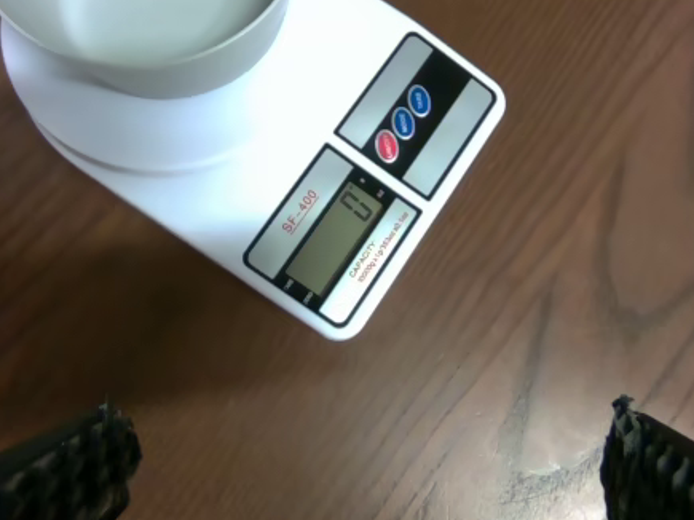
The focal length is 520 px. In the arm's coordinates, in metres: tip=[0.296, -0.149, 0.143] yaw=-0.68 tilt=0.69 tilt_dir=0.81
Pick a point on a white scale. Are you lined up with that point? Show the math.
White scale: pixel (297, 168)
Spot straight below the gripper: (350, 401)
Error right in the picture ≈ -0.027 m
Error up in the picture ≈ 0.104 m
Picture right, in the arm's axes = (cos(yaw), sin(yaw)) = (cos(-0.68), sin(-0.68)) = (0.778, -0.629)
Picture up, in the arm's axes = (-sin(yaw), cos(yaw)) = (0.629, 0.778)
Move = error right × picture right + error up × picture up = -0.027 × (0.778, -0.629) + 0.104 × (0.629, 0.778) = (0.044, 0.098) m
Target = tip + move = (0.296, -0.149) + (0.044, 0.098) = (0.340, -0.051) m
Length of the move = √(0.044² + 0.098²) = 0.107 m
Lined up (within 0.02 m)? 0.107 ≥ 0.02, so no
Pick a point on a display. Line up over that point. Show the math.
Display: pixel (350, 216)
Spot straight below the gripper: (350, 401)
Error right in the picture ≈ -0.002 m
Error up in the picture ≈ 0.084 m
Picture right, in the arm's axes = (cos(yaw), sin(yaw)) = (cos(-0.68), sin(-0.68)) = (0.778, -0.629)
Picture up, in the arm's axes = (-sin(yaw), cos(yaw)) = (0.629, 0.778)
Move = error right × picture right + error up × picture up = -0.002 × (0.778, -0.629) + 0.084 × (0.629, 0.778) = (0.051, 0.067) m
Target = tip + move = (0.296, -0.149) + (0.051, 0.067) = (0.347, -0.082) m
Length of the move = √(0.051² + 0.067²) = 0.084 m
Lined up already (within 0.02 m)? 0.084 ≥ 0.02, so no
